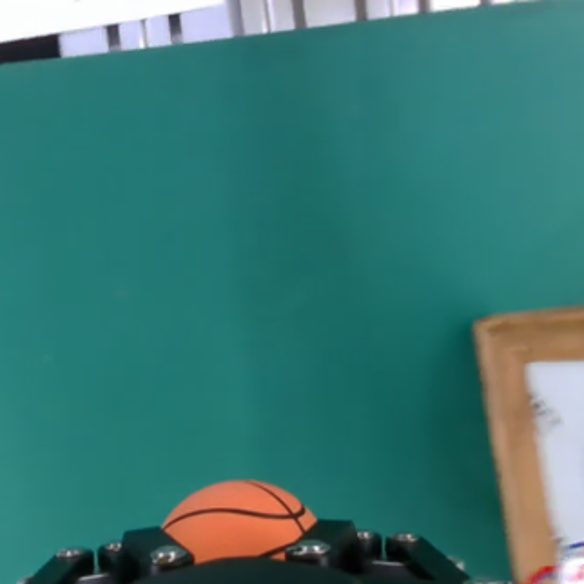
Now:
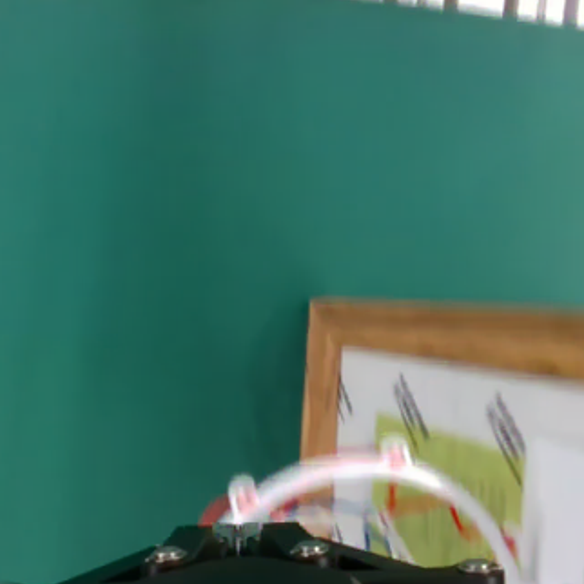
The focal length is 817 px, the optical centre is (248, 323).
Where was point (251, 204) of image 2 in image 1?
[390, 239]
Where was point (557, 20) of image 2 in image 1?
out of view
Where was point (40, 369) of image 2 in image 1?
[219, 455]
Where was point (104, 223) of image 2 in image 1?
[249, 294]
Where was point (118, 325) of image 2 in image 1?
[287, 392]
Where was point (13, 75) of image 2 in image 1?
[125, 169]
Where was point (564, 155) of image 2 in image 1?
out of view
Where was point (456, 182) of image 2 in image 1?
out of view
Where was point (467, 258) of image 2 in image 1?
out of view
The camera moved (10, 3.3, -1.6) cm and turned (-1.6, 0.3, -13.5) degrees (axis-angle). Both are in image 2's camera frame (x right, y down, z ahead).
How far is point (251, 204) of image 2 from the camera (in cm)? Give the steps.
In image 1: (390, 239)
Lens distortion: small
Without the rotation = (390, 239) rotated by (1.6, -0.3, 13.5) degrees = (404, 251)
Parallax in x = 404 - 251 = 153 px
Pixels from centre = 404 - 248 = 156 px
Depth = (focal length * move right - pixels from centre * move ahead) / parallax = (817 * 10 - 156 * (-1.6)) / 153 = (8170 - (-249.6)) / 153 = 8419.6 / 153 = 55.0 cm
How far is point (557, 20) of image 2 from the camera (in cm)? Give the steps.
In image 1: out of view, so can't triangulate
Depth by eye: about 54.9 cm
